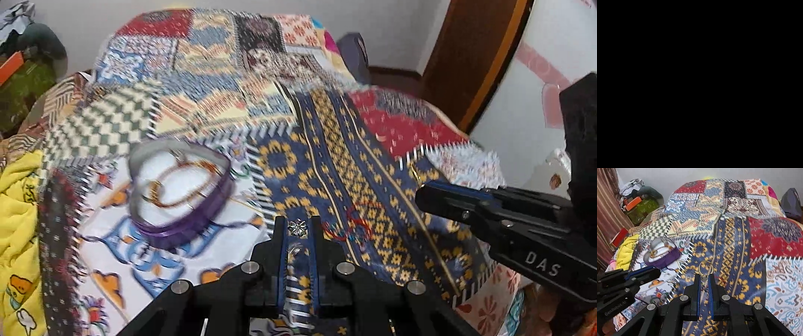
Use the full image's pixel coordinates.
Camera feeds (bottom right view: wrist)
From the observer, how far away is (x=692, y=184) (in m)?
0.693

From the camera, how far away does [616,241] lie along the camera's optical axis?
0.995 m

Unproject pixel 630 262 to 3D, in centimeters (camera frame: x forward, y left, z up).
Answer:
(36.1, 28.4, -4.5)

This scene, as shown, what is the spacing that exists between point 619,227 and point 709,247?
6.453 ft

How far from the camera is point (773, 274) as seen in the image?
124mm

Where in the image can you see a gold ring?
[705, 267]

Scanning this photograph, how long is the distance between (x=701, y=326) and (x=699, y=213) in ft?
1.113

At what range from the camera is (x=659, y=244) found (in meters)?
0.300

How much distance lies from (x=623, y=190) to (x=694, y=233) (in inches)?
74.09

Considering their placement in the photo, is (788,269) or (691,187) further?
(691,187)

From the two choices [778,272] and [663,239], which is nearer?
[778,272]

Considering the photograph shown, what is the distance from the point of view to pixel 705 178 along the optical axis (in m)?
1.213

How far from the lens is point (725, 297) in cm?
7.9

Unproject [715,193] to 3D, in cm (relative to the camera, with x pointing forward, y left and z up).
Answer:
(59.9, -10.0, 37.6)

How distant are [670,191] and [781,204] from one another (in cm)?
169.4

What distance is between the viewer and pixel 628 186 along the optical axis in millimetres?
1185

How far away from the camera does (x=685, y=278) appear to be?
0.225 metres

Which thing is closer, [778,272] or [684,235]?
[778,272]
